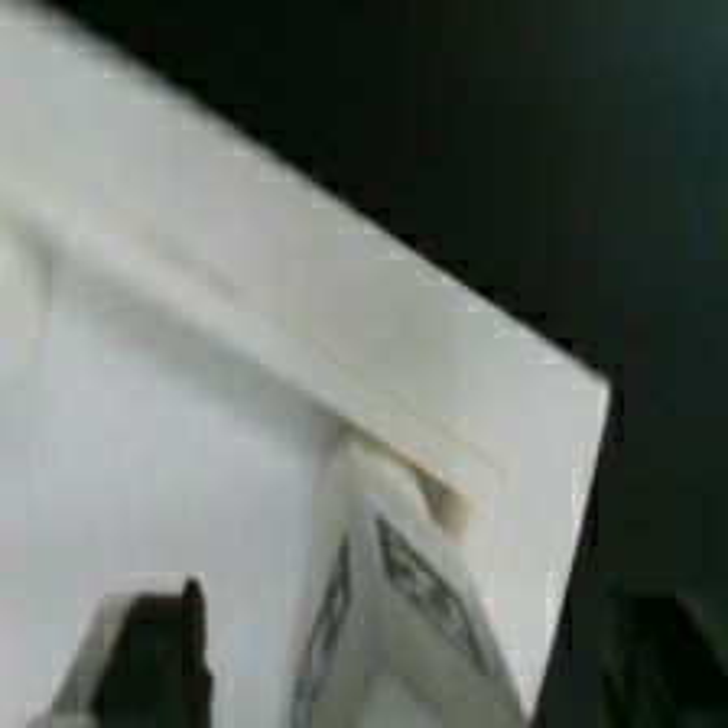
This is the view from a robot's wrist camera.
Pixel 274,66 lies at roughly 14.5 cm from the camera.
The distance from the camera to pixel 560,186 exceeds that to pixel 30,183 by 3.2 cm.
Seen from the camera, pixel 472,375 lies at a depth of 12.4 cm.
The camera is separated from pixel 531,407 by 12.5 cm.
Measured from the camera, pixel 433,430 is 12.5 cm away.
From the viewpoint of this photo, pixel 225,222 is 11.9 cm away.
